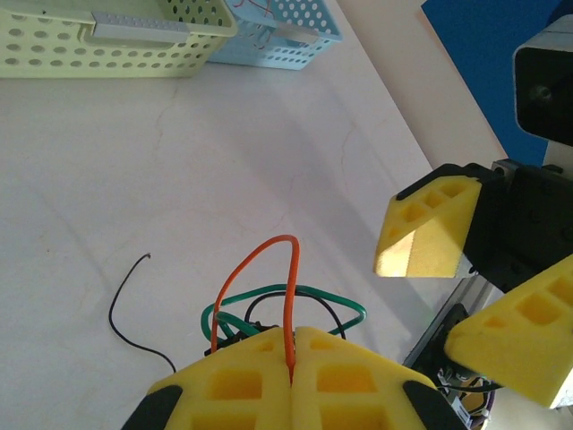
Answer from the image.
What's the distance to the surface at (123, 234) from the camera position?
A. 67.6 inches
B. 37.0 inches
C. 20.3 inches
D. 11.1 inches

D

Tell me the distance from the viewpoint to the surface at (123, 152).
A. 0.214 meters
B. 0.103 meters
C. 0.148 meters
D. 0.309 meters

D

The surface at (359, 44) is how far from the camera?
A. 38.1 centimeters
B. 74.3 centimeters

B

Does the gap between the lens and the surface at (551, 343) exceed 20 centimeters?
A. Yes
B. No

B

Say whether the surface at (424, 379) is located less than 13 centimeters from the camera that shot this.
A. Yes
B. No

A

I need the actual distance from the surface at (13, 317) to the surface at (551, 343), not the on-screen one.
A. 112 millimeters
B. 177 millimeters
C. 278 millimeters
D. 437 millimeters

C

